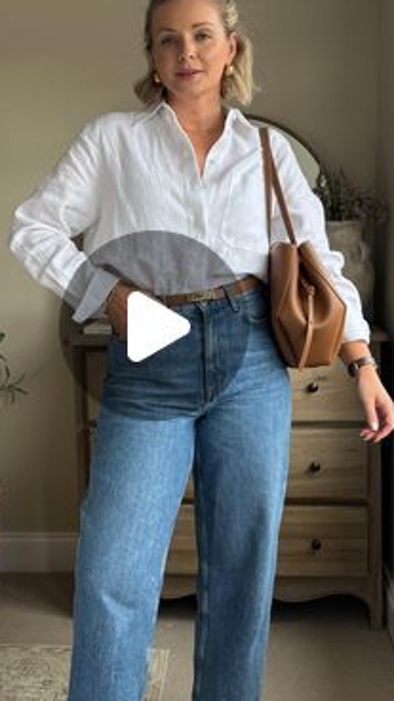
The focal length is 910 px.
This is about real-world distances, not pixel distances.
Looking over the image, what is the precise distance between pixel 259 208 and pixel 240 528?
1.83ft

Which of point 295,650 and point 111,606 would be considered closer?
point 111,606

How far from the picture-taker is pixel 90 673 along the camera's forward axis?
151 cm

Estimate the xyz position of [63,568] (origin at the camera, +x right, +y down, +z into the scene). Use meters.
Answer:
(-0.45, 0.74, 3.10)

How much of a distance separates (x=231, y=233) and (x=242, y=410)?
30 centimetres

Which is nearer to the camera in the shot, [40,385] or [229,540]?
[229,540]

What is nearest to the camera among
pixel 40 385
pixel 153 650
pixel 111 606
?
pixel 111 606

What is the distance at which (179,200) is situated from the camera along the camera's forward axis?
59.4 inches

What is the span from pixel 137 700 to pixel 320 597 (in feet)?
3.72

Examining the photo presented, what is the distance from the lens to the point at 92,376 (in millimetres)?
2652

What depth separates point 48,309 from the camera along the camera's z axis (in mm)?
3007

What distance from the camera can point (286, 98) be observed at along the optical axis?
9.42ft

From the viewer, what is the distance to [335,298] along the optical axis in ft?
5.00

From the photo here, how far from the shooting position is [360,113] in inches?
112

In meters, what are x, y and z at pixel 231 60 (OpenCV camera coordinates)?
(0.06, -0.51, 1.58)

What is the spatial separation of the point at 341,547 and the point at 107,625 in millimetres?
1198

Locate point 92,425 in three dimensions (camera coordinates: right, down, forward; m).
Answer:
(-0.30, 0.22, 2.62)

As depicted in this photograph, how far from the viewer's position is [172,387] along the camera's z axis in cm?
152

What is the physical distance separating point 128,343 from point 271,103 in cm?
164

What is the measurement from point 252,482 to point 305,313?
31 centimetres

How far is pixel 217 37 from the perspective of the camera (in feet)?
4.97

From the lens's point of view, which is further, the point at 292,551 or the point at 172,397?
the point at 292,551

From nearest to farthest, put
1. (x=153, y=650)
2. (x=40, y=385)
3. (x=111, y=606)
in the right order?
1. (x=111, y=606)
2. (x=153, y=650)
3. (x=40, y=385)
